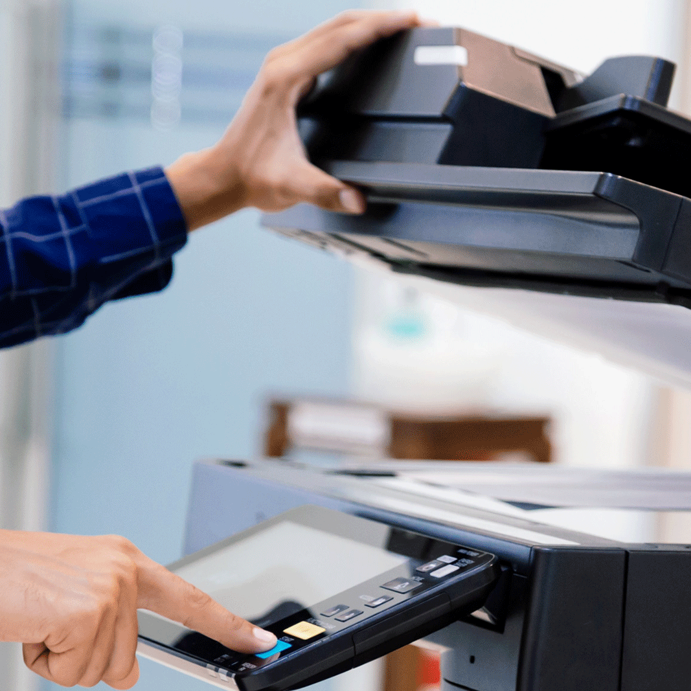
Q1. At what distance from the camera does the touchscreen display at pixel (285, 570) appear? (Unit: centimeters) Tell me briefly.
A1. The distance between the lens and the touchscreen display at pixel (285, 570) is 91.5 cm.

